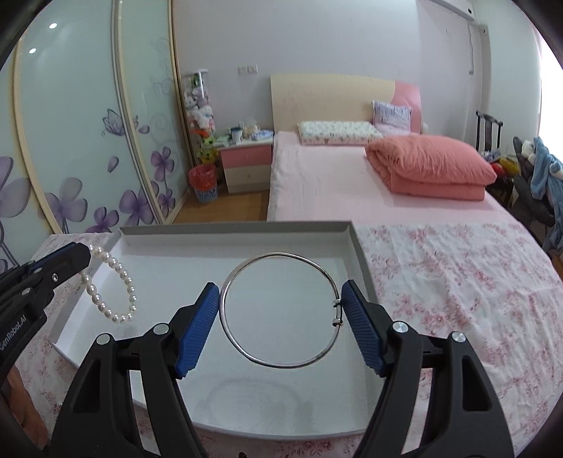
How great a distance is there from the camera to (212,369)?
144mm

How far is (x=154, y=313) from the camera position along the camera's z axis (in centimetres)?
18.7

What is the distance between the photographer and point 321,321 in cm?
17.6

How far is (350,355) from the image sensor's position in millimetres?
147

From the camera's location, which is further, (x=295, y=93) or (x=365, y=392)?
(x=295, y=93)

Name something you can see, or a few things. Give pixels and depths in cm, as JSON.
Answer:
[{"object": "floral pink tablecloth", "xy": [457, 282], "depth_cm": 18.5}, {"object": "shallow grey-rimmed white cardboard tray", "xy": [357, 247], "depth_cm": 21.1}]

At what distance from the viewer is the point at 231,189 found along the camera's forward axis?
1925mm

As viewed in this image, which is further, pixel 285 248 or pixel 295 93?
pixel 295 93

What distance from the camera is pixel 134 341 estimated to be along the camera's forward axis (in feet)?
0.208

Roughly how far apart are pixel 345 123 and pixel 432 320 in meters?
1.870

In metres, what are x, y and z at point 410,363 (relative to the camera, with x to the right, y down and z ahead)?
(0.042, 0.044, 0.051)

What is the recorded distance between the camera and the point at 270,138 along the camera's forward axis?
1.717 m

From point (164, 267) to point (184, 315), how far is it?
19.0 cm

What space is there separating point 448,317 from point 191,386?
0.798 feet

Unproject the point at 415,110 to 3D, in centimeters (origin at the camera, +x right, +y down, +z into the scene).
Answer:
(132.6, -117.7, 161.5)

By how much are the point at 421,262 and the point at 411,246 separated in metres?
0.030

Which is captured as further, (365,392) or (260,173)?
(260,173)

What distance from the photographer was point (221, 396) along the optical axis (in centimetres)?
12.5
